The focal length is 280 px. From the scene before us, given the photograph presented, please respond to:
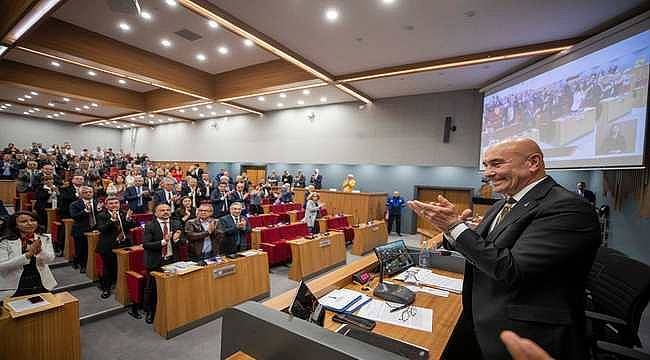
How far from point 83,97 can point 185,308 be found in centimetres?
1160

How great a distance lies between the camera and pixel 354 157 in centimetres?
1172

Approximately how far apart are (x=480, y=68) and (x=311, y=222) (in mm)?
5981

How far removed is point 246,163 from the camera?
15.1m

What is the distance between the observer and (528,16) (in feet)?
16.4

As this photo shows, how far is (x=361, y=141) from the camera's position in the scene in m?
11.5

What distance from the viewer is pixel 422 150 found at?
10.2m

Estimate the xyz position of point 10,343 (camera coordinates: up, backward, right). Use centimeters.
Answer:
(-129, -221, -247)

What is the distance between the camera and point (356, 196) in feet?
31.7

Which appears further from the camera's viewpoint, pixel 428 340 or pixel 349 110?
pixel 349 110

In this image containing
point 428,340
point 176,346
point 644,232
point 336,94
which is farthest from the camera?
point 336,94

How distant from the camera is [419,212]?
4.52ft

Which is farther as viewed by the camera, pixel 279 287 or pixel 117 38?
pixel 117 38

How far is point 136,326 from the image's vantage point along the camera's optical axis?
11.2ft

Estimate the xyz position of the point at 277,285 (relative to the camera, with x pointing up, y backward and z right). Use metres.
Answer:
(-1.84, -4.91, -0.83)

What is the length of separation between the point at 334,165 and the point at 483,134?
5.92m

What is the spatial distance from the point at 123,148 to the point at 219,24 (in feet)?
68.2

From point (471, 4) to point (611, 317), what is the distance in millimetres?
4803

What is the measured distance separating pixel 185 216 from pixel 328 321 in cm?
403

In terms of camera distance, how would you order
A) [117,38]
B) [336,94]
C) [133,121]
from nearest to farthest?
[117,38], [336,94], [133,121]

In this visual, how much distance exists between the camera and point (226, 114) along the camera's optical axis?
15.1 meters

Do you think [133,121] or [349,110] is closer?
[349,110]

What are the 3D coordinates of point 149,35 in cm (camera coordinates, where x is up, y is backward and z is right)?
(370, -720, -449)
